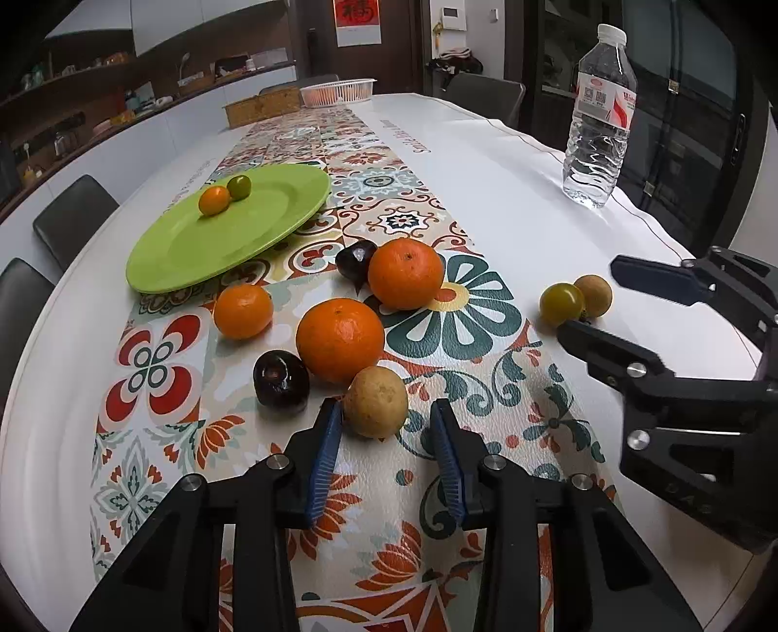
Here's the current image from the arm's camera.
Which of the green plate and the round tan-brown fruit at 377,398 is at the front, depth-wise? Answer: The round tan-brown fruit
